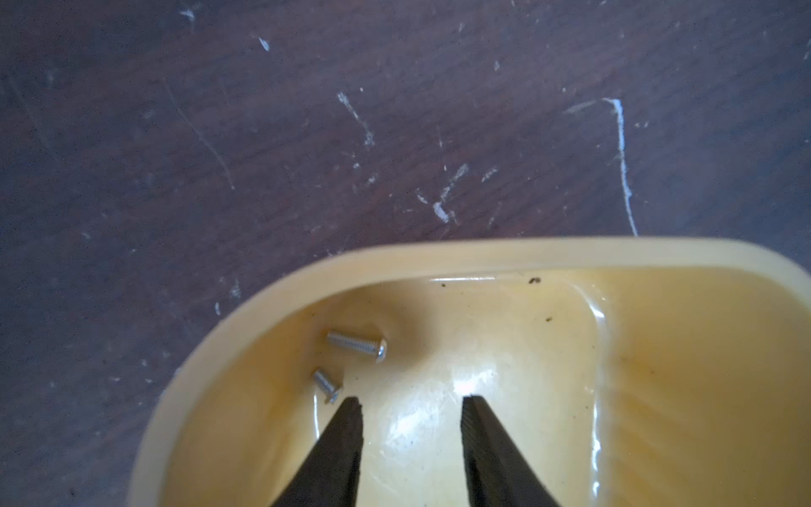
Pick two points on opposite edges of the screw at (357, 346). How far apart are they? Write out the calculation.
Actual span: about 2.2 cm
Edge pixels: (332, 343), (386, 351)
Span in pixels = sqrt((386 - 332)^2 + (351 - 343)^2) = 55 px
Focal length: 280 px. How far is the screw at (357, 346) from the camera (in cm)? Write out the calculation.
Distance from the camera = focal length * actual span / span in pixels = 280 * 2.2 / 55 = 11.2 cm
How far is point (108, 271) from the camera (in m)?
0.104
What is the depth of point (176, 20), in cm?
10.0
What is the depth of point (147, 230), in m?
0.104
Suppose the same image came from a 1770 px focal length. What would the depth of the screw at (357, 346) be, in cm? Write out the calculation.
Distance from the camera = focal length * actual span / span in pixels = 1770 * 2.2 / 55 = 70.8 cm
